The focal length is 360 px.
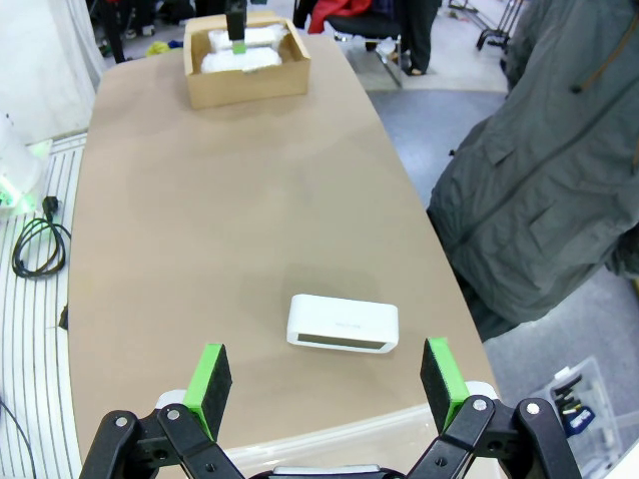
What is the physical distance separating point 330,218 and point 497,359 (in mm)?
1254

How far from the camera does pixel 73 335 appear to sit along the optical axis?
439mm

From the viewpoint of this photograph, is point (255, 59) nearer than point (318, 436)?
No

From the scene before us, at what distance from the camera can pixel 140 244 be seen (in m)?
0.524

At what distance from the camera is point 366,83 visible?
219.7cm

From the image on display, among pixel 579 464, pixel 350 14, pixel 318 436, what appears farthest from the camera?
pixel 350 14

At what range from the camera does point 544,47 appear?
1.375 ft

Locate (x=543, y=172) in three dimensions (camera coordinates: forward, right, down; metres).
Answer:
(0.464, 0.331, -0.100)

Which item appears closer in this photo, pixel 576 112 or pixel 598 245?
pixel 576 112

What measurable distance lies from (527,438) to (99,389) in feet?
1.677

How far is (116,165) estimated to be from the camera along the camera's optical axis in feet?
1.955

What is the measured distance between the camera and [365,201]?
0.603m

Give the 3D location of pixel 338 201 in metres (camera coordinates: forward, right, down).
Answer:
(0.597, 0.030, -0.062)

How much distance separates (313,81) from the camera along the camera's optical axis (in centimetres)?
75.6

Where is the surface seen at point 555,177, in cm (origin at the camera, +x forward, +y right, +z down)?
(44.8, 34.2, -9.1)

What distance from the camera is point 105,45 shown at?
2.162 m

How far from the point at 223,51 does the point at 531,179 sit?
1.982ft

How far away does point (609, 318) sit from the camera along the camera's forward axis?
61.72 inches

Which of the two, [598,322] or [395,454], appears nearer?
[395,454]

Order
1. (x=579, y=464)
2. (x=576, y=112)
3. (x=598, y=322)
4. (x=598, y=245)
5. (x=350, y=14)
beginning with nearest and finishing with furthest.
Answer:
(x=576, y=112) → (x=598, y=245) → (x=579, y=464) → (x=598, y=322) → (x=350, y=14)

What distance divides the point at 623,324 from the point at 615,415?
55.6cm

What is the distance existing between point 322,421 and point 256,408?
0.085m

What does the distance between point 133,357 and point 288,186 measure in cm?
36.0
